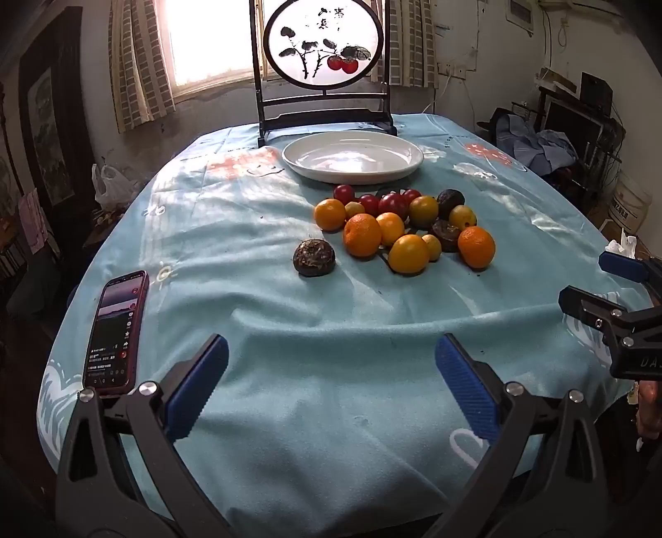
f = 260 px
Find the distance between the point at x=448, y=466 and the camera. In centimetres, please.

10.9cm

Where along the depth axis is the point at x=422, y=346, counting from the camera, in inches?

7.0in

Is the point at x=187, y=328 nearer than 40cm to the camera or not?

yes

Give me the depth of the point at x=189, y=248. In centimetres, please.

29.2cm

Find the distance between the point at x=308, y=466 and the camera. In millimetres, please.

118mm

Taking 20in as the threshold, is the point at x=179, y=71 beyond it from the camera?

yes

